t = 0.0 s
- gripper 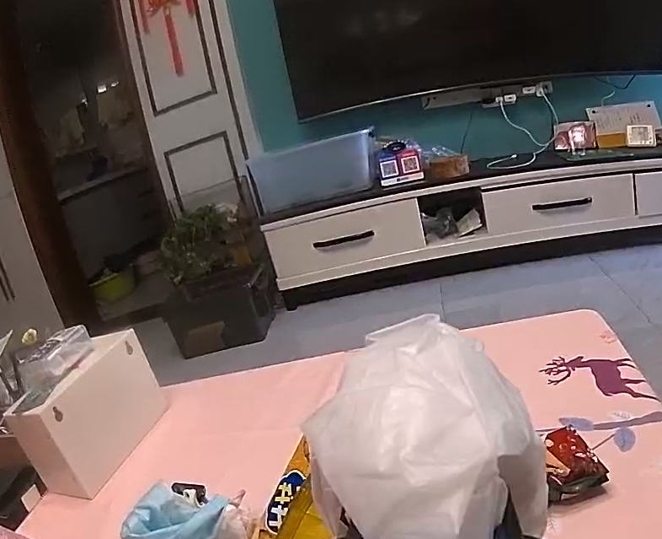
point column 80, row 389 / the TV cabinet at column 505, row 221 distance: 1.645 m
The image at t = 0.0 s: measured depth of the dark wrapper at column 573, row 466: 0.316 m
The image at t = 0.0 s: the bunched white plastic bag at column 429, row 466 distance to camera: 0.085 m
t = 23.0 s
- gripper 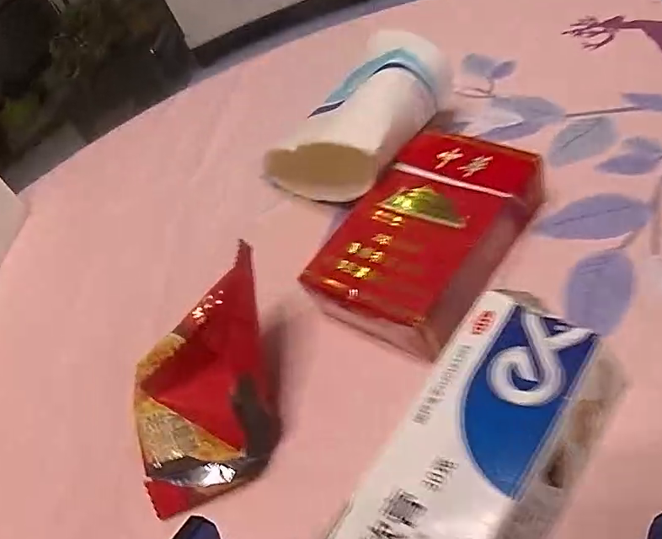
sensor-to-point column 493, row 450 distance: 0.123 m
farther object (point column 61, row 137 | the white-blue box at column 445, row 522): Point column 61, row 137
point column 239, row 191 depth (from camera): 0.284 m
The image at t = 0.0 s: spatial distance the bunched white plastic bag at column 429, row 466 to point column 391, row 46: 2.083 m
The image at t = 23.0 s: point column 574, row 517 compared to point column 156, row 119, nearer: Point column 574, row 517
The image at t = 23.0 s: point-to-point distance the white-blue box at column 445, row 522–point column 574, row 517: 0.039 m
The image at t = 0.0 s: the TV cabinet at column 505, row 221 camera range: 1.848 m
